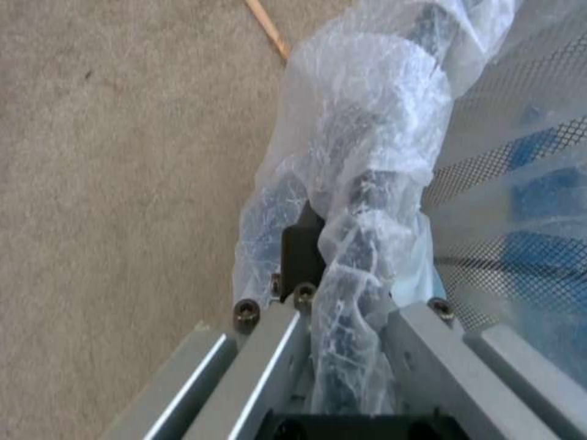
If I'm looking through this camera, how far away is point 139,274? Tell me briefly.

Estimated at 36.7 centimetres.

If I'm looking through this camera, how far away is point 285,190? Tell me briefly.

Estimated at 16.1 centimetres.

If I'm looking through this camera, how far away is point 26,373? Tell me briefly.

Estimated at 32.5 centimetres.

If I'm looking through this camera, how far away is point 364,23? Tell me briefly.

Estimated at 14.5 centimetres.

